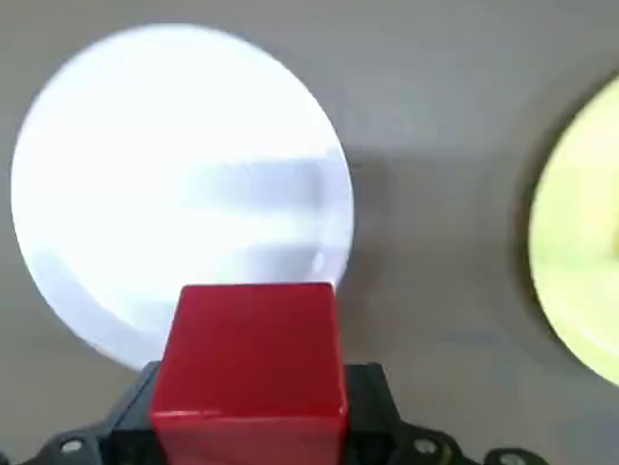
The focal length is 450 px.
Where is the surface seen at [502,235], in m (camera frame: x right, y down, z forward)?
(0.104, 0.002, 0.244)

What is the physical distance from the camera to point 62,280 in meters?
0.249

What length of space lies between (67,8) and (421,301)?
9.83 inches

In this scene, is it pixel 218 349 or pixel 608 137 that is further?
pixel 608 137

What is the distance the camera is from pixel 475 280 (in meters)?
0.249

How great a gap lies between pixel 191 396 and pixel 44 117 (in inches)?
7.75

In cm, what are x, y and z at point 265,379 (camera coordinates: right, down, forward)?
(-1.1, 3.7, 11.1)

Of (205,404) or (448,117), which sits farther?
(448,117)

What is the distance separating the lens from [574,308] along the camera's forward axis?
241 millimetres

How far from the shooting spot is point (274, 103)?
8.96 inches

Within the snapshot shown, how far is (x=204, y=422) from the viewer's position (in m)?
0.102

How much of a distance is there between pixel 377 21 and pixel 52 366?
275 millimetres

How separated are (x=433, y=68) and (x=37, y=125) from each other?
0.211 m

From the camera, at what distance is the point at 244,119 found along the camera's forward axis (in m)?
0.234

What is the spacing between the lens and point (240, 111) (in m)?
0.233

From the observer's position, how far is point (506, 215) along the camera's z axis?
0.243 metres

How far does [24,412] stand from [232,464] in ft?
0.781

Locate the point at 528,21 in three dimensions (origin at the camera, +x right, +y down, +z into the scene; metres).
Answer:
(0.109, -0.105, 0.227)

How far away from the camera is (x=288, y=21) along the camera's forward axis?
0.231 meters

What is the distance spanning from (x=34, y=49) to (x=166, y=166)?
0.318ft

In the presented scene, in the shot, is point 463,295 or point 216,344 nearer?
point 216,344

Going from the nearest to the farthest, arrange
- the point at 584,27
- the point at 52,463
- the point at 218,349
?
the point at 52,463 → the point at 218,349 → the point at 584,27

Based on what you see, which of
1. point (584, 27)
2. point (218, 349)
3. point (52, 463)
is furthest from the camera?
point (584, 27)
